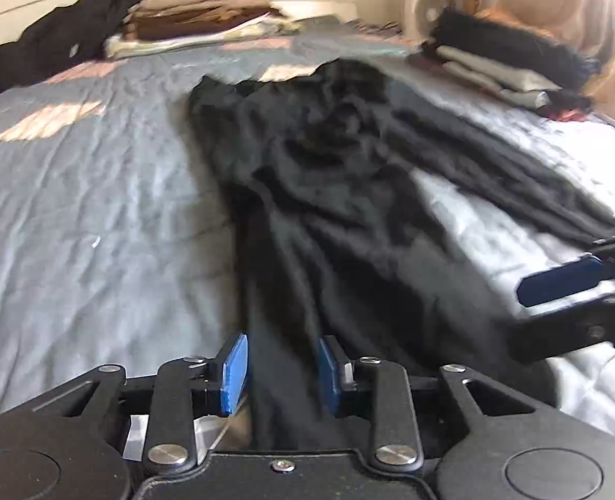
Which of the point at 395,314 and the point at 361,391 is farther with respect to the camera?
the point at 395,314

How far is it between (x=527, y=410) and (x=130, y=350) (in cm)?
20.9

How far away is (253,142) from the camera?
441 millimetres

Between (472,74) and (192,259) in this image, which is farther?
(472,74)

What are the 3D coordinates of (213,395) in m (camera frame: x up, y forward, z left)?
(-0.036, 0.090, 0.023)

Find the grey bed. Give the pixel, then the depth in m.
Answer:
[65,228], 0.283 m

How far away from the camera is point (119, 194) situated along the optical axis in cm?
33.5

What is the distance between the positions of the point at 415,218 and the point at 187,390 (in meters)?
0.30

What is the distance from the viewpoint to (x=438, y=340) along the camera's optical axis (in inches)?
9.21

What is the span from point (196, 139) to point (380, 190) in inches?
9.32

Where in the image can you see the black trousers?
(357, 197)

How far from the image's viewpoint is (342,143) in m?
0.46

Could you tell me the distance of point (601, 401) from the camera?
0.22 metres

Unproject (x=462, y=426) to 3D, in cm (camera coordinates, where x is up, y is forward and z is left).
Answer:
(-3.5, 6.9, -3.2)

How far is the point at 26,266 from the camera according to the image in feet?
0.79

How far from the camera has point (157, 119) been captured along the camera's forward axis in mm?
501

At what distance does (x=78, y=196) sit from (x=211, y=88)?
1.125 feet

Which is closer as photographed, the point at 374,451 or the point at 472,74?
the point at 374,451

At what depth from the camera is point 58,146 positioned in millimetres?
400
